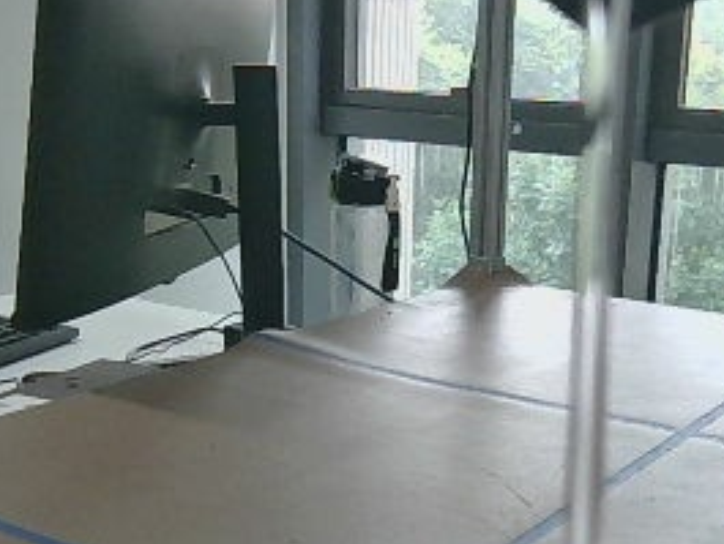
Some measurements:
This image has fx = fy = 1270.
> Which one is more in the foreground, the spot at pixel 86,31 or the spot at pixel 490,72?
spot at pixel 86,31
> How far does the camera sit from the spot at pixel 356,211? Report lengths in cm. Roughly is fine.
138
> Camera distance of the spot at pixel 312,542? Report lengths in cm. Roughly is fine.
68
